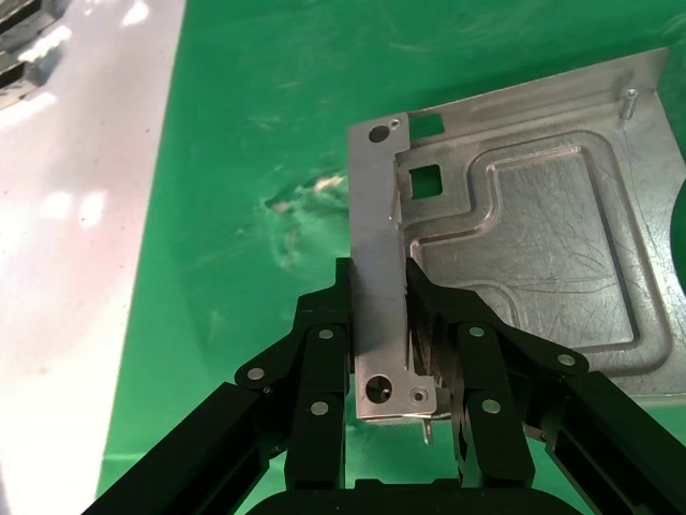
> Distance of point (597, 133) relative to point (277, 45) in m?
0.180 m
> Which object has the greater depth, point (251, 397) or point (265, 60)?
point (265, 60)
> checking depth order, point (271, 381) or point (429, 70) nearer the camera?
point (271, 381)
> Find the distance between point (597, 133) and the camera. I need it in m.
0.184 m
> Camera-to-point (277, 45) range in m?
0.272 m
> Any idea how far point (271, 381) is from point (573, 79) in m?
0.166 m
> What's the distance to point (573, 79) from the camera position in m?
0.185 m
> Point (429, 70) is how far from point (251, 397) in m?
0.185 m
